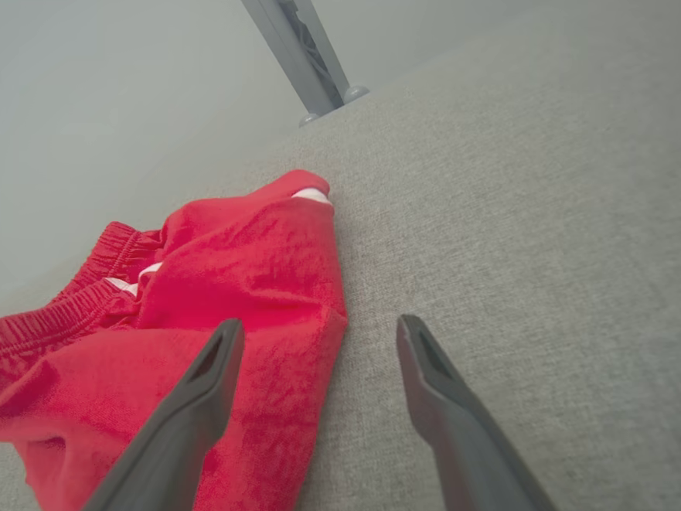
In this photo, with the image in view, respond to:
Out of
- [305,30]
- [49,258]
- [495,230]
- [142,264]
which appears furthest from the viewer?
[49,258]

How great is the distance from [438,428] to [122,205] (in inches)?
27.68

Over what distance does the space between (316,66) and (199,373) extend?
505 mm

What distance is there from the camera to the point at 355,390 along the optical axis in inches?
5.37

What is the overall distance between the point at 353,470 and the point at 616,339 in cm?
8.7

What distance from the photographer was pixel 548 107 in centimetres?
18.2

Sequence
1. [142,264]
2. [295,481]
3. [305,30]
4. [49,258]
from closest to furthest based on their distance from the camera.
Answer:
[295,481] < [142,264] < [305,30] < [49,258]

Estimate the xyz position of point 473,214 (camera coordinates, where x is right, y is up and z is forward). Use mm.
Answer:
(55, 17, 161)

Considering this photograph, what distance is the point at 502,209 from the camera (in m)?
0.16

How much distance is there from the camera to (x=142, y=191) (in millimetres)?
623

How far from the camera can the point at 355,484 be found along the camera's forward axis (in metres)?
0.12

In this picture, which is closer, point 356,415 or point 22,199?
point 356,415

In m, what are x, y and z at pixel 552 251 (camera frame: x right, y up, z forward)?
(0.073, 0.001, 0.135)

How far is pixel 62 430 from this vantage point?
13.1 centimetres

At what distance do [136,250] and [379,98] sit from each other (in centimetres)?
18.5

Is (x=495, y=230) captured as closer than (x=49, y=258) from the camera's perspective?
Yes

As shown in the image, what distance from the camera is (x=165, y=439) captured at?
65 millimetres

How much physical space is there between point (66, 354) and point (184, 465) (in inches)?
4.62

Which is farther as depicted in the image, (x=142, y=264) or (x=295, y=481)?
(x=142, y=264)

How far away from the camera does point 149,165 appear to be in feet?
1.93

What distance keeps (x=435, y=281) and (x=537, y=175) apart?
0.202 feet

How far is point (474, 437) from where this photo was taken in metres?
0.07

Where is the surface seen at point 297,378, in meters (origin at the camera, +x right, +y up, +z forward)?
(-0.015, -0.042, 0.128)
